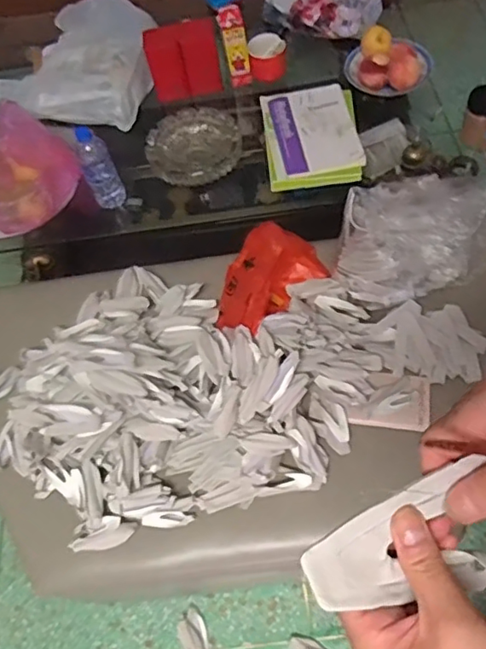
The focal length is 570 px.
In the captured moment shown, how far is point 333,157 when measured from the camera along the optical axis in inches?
52.10

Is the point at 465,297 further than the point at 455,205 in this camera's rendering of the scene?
Yes

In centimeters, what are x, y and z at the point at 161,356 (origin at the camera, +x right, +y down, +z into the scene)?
(-14.4, 5.6, 100.6)

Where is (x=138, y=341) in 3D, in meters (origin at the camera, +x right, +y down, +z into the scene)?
(-0.188, 0.031, 1.028)

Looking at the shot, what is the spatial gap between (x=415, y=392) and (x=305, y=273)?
0.355m

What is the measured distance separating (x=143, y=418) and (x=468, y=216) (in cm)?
68.1

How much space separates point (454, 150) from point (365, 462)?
157.5cm

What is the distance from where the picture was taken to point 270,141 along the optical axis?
4.644 ft

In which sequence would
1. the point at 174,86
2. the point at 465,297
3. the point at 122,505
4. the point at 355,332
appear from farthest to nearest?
the point at 174,86 → the point at 465,297 → the point at 355,332 → the point at 122,505

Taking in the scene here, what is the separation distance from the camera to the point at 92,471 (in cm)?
100.8

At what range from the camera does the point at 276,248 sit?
1.101 meters

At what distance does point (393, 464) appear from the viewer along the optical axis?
1.005 metres

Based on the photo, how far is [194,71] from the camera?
152.2cm

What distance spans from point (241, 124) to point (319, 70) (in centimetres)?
29.0

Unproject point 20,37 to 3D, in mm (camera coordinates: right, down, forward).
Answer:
(-910, -1169, 2384)

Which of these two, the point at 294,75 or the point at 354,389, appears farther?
the point at 294,75

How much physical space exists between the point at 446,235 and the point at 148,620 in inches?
40.42

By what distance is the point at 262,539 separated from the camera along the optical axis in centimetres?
97.0

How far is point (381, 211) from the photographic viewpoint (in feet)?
3.574

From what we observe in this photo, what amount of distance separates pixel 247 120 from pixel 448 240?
0.920 metres

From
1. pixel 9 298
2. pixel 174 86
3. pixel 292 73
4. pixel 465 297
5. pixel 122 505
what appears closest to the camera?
pixel 122 505

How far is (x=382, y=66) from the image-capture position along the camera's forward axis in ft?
4.743

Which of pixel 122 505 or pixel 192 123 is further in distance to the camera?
pixel 192 123
